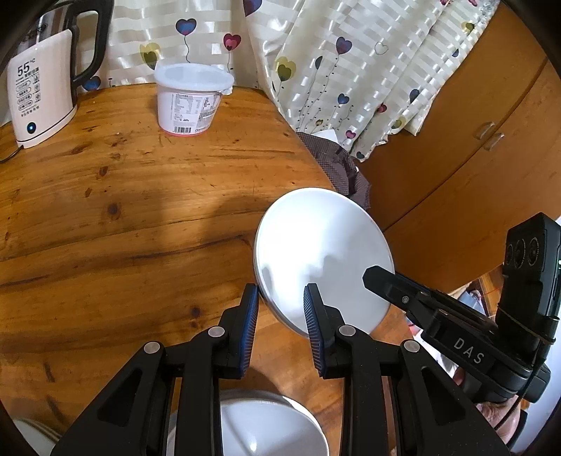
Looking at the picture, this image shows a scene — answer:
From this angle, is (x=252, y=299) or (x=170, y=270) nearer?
(x=252, y=299)

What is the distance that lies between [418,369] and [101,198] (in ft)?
0.951

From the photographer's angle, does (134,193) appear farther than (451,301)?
Yes

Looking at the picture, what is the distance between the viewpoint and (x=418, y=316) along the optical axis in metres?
0.104

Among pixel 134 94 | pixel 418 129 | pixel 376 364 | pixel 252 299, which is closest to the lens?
pixel 376 364

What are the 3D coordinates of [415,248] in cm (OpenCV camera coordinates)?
(59.9, 5.9, 80.8)

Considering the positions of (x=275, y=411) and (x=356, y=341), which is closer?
(x=356, y=341)

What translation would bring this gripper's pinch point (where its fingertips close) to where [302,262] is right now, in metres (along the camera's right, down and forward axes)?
(0.018, -0.015, 0.029)

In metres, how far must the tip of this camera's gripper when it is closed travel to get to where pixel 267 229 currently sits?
0.040

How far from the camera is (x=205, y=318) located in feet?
0.565

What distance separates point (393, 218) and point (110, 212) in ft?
3.223

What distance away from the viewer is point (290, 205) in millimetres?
151

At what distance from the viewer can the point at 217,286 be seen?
0.630 feet

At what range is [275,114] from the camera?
1.367ft

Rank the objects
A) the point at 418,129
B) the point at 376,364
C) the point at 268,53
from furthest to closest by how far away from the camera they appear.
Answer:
the point at 418,129 → the point at 268,53 → the point at 376,364

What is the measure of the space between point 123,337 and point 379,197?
1.011 meters

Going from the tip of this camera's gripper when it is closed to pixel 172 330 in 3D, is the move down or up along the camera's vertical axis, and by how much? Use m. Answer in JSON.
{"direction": "down", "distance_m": 0.047}

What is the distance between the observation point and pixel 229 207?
0.243 meters

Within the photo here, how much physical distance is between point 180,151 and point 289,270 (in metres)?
0.227

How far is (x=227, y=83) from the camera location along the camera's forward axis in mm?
235

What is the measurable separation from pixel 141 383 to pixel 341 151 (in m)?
0.765

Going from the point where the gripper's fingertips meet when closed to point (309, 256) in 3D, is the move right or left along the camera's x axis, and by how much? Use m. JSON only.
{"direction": "right", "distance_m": 0.024}

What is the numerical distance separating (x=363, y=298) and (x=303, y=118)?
74.1 centimetres

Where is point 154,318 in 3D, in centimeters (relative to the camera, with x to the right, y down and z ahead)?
(-10.6, 7.2, 15.3)

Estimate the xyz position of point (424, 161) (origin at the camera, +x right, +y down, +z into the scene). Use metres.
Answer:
(0.588, -0.296, 0.690)

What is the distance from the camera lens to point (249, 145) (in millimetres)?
319

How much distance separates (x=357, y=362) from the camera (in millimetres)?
60
